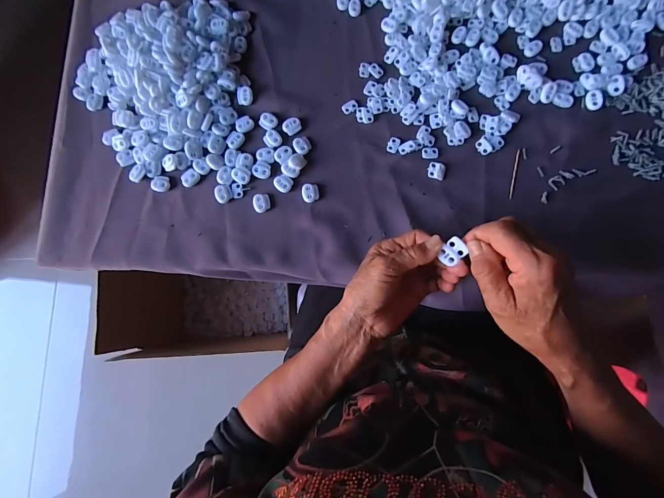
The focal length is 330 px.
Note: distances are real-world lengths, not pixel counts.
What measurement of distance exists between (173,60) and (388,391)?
43.6 cm

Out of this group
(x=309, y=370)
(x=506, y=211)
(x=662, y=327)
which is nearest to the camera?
(x=309, y=370)

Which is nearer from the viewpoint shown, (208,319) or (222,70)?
(222,70)

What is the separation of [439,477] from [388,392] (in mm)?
91

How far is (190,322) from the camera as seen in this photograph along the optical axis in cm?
90.6

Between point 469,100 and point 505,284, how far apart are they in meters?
0.248

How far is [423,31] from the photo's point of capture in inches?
15.74

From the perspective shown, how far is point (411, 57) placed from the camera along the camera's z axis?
0.397m

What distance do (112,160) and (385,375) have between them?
407mm

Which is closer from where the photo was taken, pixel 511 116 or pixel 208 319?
pixel 511 116

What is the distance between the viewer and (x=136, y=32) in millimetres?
404

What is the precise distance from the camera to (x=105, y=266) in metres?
0.389

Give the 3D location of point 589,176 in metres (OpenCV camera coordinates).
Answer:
(0.287, -0.080, 0.367)

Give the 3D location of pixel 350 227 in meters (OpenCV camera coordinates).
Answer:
(0.022, -0.024, 0.378)

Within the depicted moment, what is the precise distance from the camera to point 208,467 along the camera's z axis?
28.8 centimetres

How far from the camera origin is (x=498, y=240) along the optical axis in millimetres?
252

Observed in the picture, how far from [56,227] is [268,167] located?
10.60 inches

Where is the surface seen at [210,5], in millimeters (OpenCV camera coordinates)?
(-152, -305, 414)

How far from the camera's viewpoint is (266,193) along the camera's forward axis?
389mm

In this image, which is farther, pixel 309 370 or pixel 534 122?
pixel 534 122

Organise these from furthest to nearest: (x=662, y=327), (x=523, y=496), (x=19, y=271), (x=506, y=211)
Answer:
(x=19, y=271) → (x=662, y=327) → (x=506, y=211) → (x=523, y=496)

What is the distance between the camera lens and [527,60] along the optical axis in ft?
1.294

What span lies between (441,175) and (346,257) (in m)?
0.143
